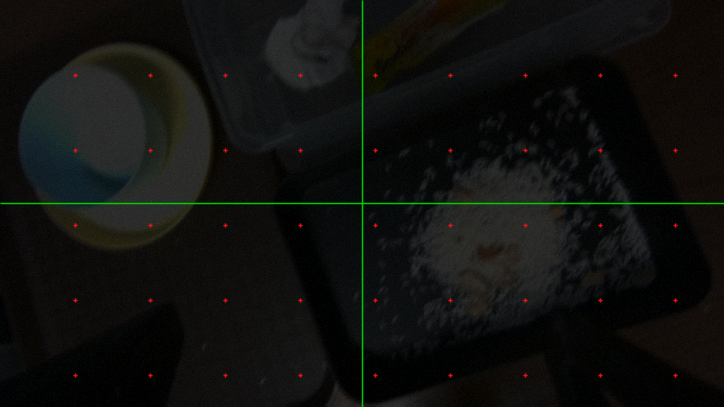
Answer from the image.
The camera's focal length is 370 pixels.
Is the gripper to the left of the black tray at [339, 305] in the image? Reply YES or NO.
NO.
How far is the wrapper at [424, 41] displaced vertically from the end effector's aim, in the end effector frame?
In the end effector frame, the vertical misalignment between the approach axis and the wrapper at [424, 41] is 6.7 cm up.
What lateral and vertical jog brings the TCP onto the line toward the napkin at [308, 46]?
Lining the jaws up with the napkin at [308, 46] requires a translation of 4.1 cm to the left and 6.3 cm up.
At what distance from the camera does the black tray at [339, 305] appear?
The black tray at [339, 305] lies at roughly 31.6 cm from the camera.
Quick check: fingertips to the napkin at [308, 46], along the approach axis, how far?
To be level with the napkin at [308, 46], the gripper must still advance 23.6 cm.
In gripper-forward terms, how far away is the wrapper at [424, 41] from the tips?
The forward distance from the fingertips along the approach axis to the wrapper at [424, 41] is 24.1 cm.
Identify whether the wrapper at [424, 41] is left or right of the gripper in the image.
To center on the wrapper at [424, 41], the arm must translate right.
